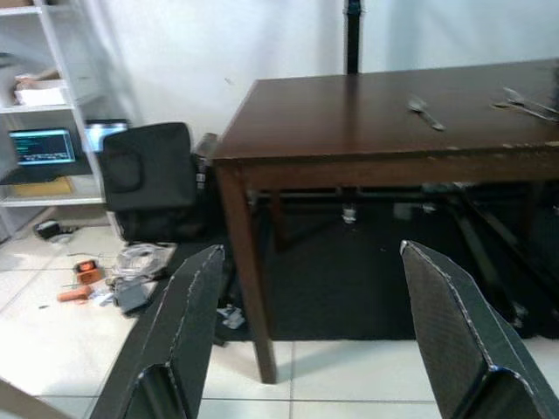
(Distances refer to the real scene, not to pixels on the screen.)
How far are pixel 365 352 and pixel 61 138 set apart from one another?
4.917 ft

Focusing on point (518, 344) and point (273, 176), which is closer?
point (518, 344)

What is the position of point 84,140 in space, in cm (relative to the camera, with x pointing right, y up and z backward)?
(-76.6, 25.8, -136.9)

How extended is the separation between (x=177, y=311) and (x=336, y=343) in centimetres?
100.8

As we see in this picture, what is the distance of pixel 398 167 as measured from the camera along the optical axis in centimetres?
57.5

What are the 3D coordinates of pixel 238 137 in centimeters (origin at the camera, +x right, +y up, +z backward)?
(-8.6, 13.2, -68.0)

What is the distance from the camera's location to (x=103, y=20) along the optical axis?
137.4cm

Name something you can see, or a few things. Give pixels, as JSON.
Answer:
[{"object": "black bag", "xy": [144, 179]}]

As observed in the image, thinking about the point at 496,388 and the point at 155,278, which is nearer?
the point at 496,388

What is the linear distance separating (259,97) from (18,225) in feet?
4.579

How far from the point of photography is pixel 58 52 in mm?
1228

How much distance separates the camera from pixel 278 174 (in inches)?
23.58

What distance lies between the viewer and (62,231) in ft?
5.316

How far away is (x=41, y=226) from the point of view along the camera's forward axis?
158.1cm

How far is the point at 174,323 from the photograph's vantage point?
7.5 cm

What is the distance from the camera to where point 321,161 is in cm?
57.9

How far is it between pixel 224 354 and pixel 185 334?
1.014m

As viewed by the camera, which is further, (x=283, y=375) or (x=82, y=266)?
(x=82, y=266)
